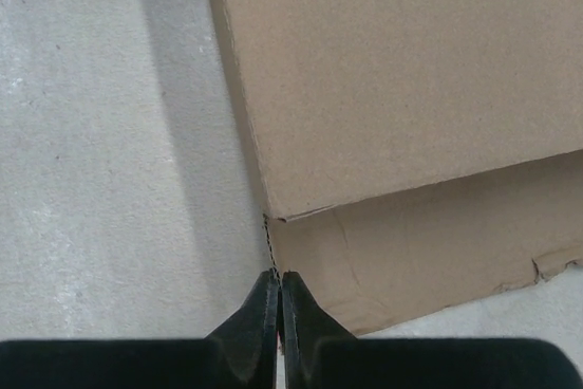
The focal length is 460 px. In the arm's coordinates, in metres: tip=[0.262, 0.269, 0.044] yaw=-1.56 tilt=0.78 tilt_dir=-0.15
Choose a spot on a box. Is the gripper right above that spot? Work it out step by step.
Box: at (454, 62)
Going straight down, the gripper lands at: (269, 251)
Error right in the picture ≈ 0.042 m
Error up in the picture ≈ 0.061 m
Picture right, in the arm's axes = (cos(yaw), sin(yaw)) = (cos(-1.56), sin(-1.56)) = (0.011, -1.000)
Picture up, in the arm's axes = (-sin(yaw), cos(yaw)) = (1.000, 0.011)
Move = error right * picture right + error up * picture up = 0.042 * (0.011, -1.000) + 0.061 * (1.000, 0.011) = (0.061, -0.041) m
Target = tip + move = (0.262, 0.269) + (0.061, -0.041) = (0.323, 0.228) m
Distance to move = sqrt(0.061^2 + (-0.041)^2) = 0.073 m
Lined up (within 0.02 m)? 0.073 >= 0.02, so no
